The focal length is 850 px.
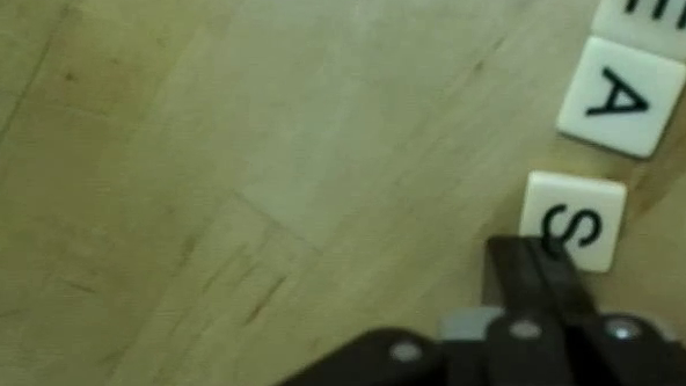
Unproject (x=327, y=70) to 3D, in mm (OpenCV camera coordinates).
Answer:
(-3, -24, 166)

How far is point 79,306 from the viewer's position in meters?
0.198

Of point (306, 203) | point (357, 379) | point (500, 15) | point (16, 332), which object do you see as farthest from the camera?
point (16, 332)

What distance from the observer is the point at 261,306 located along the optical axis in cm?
19.0

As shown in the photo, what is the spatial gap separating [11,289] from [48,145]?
0.039 meters

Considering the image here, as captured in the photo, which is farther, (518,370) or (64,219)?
(64,219)

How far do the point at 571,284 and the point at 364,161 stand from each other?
0.165ft

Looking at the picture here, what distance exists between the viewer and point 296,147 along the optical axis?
0.174 m

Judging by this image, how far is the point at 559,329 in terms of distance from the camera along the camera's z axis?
0.128 m

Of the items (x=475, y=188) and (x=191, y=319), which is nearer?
(x=475, y=188)

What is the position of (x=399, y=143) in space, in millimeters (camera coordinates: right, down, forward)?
(11, -10, 170)

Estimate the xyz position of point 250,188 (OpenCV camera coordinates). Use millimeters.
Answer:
(-19, -1, 179)

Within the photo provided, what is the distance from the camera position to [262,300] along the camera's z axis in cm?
18.9

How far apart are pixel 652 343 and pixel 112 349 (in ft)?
0.419

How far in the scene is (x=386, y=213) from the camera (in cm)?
17.6

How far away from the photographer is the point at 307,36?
0.165 metres

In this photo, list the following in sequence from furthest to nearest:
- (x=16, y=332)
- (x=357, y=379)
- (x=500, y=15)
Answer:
(x=16, y=332)
(x=500, y=15)
(x=357, y=379)

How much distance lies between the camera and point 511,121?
0.164 meters

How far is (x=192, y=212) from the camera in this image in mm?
184

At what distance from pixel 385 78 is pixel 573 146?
3.9 cm

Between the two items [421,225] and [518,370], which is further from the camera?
[421,225]

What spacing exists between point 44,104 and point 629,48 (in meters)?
0.117

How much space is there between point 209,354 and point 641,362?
4.29 inches
